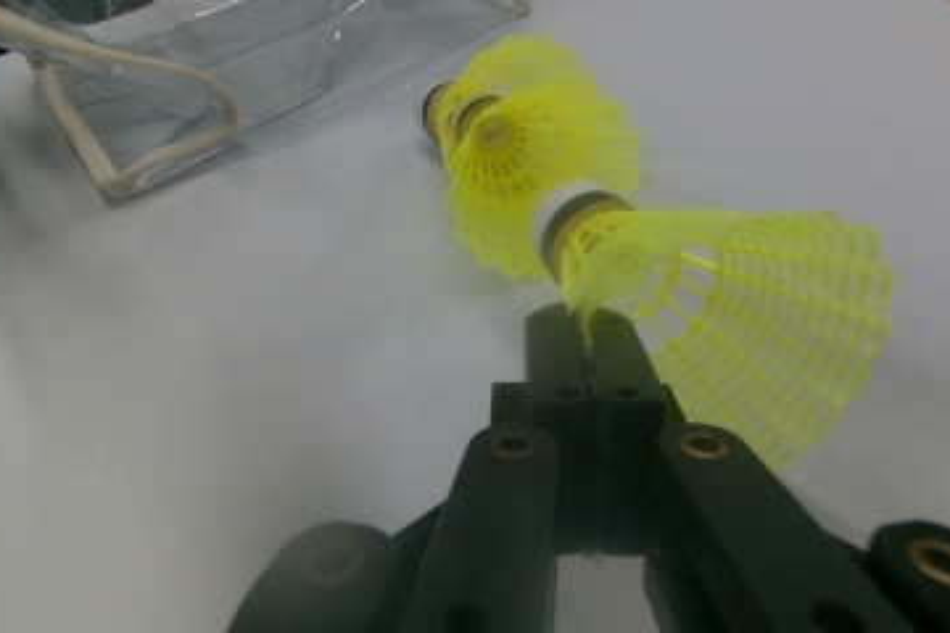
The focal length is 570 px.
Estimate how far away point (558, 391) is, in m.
0.09
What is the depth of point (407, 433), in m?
0.17
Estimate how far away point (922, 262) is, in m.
0.18
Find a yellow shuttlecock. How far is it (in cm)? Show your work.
Pixel: (750, 291)
Edges: (555, 193), (863, 373)
Apparent span = sqrt((863 - 555)^2 + (373 - 193)^2) = 357 px
Real span ≈ 9.2 cm
Depth = focal length * real span / apparent span = 570 * 9.2 / 357 = 14.7 cm
